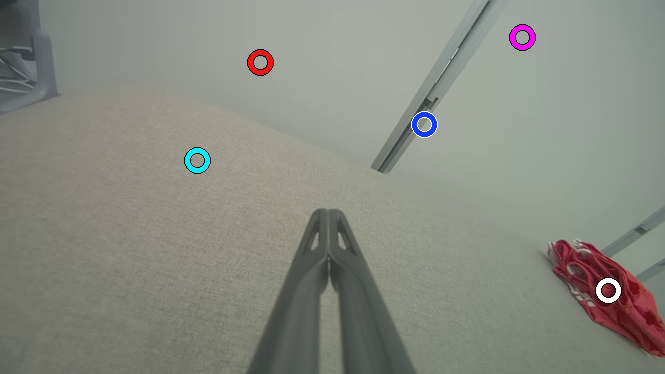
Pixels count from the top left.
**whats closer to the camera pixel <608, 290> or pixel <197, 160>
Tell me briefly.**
Looks like pixel <197, 160>.

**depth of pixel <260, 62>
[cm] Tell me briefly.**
It's 63.8 cm away.

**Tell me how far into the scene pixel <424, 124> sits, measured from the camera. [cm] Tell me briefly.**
74.3 cm from the camera.

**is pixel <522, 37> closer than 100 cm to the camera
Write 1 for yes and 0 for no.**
1

